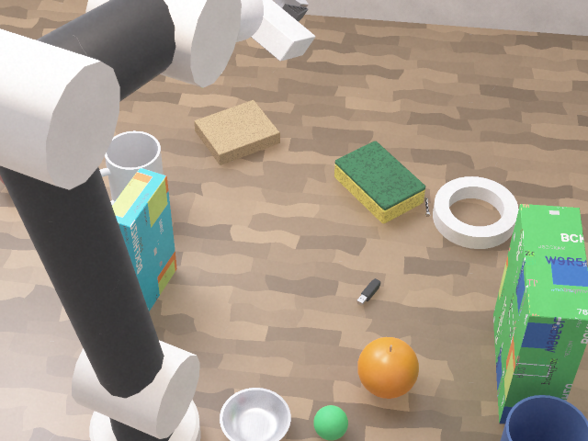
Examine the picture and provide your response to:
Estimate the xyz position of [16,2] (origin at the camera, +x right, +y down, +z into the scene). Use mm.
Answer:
(-472, -370, 1802)

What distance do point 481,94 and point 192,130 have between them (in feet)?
1.486

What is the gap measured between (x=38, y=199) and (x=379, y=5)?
3.506 feet

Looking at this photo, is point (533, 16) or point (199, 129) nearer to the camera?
point (199, 129)

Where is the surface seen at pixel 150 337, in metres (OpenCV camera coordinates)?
(-0.141, 0.114, 1.037)

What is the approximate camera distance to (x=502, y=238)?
4.696 feet

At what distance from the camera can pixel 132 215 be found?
1.231 m

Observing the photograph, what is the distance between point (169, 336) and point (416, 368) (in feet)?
1.027

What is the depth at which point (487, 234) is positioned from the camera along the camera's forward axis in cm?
141.9

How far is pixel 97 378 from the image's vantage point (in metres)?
1.088

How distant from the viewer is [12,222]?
1.457 metres

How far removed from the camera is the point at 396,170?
4.878 feet

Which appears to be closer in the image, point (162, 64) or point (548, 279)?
point (162, 64)

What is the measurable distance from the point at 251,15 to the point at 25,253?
22.10 inches

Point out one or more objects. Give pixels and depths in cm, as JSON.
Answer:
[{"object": "box", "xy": [541, 307], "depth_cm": 110.3}]

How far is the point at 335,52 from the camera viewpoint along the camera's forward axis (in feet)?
5.637

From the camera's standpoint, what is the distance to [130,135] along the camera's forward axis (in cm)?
142.7

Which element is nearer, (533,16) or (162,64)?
(162,64)
